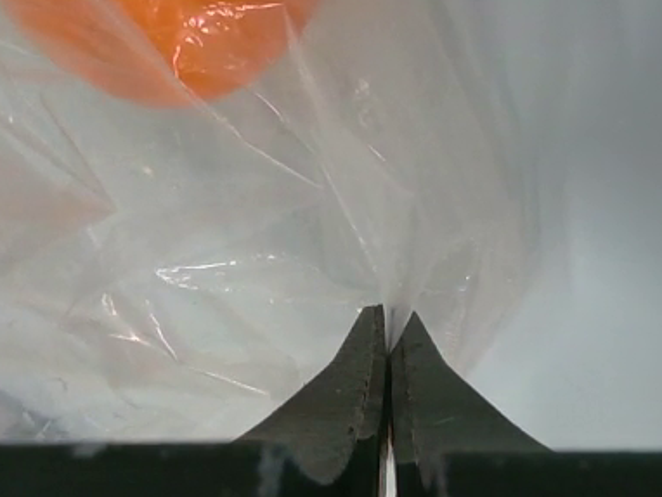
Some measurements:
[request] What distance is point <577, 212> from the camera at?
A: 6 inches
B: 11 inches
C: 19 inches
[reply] A
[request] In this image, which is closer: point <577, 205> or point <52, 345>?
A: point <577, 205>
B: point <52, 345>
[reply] A
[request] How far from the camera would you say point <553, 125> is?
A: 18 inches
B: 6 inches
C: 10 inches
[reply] B
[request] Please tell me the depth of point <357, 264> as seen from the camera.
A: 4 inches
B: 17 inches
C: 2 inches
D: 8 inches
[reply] D
